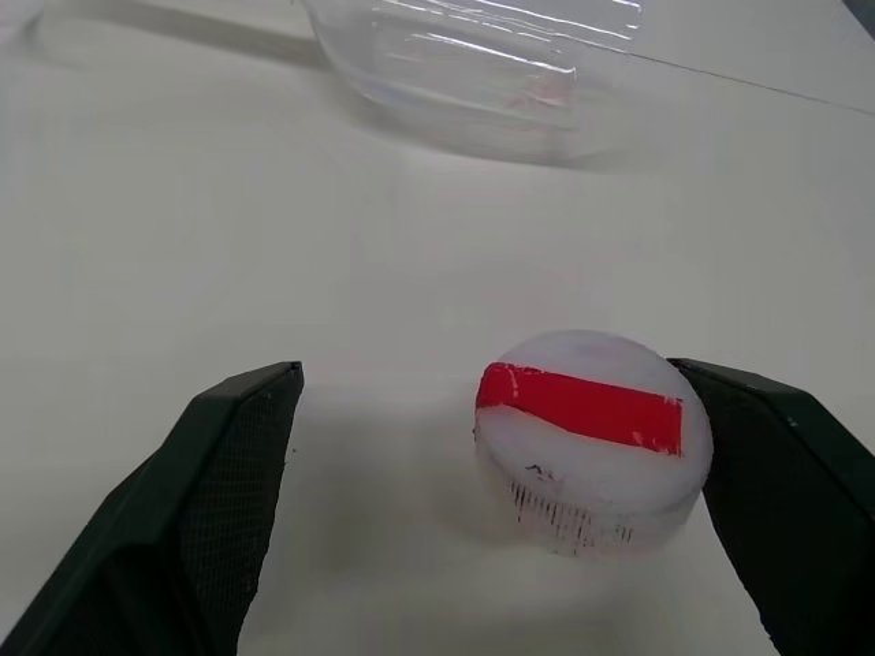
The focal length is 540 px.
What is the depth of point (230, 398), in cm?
7.3
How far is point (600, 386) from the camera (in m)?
0.081
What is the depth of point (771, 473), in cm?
7.1
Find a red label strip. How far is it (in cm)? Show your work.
Location: (621, 416)
Endpoints: (480, 385), (680, 428)
Apparent span = √((680 - 480)² + (428 - 385)²) = 205 px
Real span ≈ 3.0 cm
Distance = focal length · real span / apparent span = 540 · 3.0 / 205 = 7.9 cm
